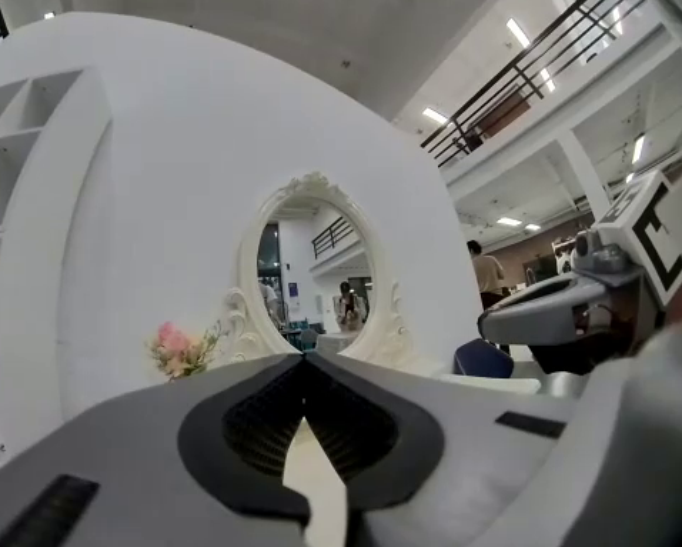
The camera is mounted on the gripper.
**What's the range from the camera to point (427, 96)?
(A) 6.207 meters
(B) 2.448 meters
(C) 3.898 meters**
C

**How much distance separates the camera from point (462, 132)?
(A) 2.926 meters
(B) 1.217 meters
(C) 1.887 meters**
A

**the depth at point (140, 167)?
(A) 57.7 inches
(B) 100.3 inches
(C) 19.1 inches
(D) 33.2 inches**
C

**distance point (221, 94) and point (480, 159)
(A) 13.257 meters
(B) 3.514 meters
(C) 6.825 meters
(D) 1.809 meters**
B

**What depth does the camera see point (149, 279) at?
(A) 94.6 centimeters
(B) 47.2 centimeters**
B

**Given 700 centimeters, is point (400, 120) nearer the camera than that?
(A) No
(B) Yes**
B

